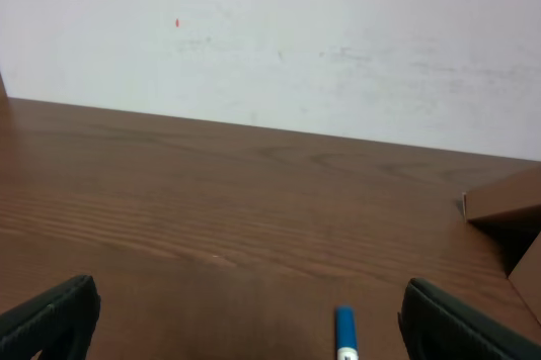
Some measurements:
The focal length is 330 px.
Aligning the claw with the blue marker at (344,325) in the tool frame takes 8 centimetres right and 15 centimetres down.
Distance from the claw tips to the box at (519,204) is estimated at 36 centimetres.
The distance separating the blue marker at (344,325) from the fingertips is 21 centimetres.
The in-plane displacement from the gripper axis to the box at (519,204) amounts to 28 centimetres right and 10 centimetres down.
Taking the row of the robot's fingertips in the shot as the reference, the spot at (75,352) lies below it.
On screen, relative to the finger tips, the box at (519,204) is higher.
